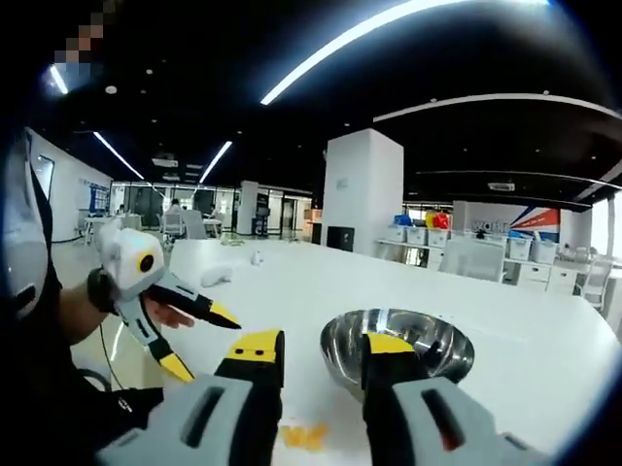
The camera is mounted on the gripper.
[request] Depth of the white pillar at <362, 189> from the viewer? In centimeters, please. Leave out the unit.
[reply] 298.8
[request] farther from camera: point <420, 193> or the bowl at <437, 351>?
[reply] point <420, 193>
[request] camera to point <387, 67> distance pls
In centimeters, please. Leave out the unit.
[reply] 167.9
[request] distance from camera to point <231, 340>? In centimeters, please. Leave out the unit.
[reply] 31.5
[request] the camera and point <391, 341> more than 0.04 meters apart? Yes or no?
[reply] Yes
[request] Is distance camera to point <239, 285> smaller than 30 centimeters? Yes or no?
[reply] No
